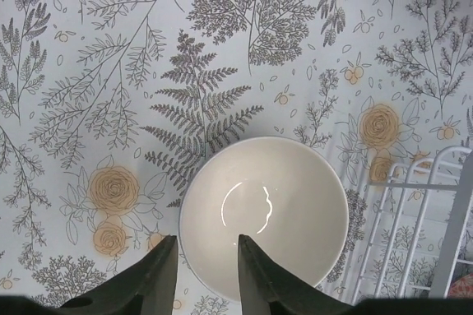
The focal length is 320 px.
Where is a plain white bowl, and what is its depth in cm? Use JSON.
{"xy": [271, 189], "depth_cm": 28.2}
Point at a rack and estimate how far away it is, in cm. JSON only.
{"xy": [444, 176], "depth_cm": 30.3}
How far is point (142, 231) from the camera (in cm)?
27.1
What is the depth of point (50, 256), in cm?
26.4
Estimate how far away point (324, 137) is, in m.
0.282
